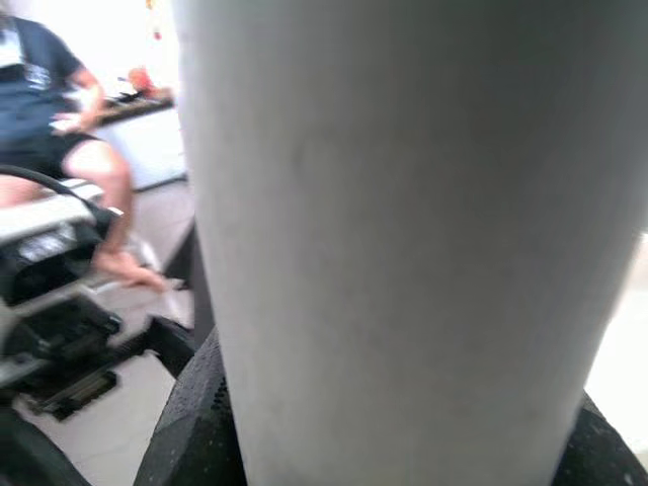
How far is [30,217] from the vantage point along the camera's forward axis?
0.179 metres

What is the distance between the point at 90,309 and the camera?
0.709ft

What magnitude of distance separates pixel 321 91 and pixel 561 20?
0.023 m

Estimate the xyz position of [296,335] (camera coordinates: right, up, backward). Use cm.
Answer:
(-0.4, -1.2, -5.2)

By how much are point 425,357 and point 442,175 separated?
0.074 feet

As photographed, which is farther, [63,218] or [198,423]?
[63,218]

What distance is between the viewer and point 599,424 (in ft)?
0.207

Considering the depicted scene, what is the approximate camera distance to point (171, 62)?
49 millimetres

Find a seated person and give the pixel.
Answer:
(61,153)

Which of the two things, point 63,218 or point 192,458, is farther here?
point 63,218

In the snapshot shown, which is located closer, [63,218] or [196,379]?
[196,379]

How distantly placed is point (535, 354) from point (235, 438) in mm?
44

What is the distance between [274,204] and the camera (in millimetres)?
46

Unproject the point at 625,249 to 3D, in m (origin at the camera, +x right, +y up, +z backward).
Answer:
(0.036, -0.001, -0.049)

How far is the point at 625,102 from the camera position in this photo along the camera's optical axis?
41 mm

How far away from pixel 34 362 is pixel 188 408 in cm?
18.0

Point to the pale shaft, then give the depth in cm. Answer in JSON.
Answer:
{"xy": [405, 243], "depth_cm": 4.4}

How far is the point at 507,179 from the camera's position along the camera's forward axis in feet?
0.136

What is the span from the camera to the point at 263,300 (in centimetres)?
5.2
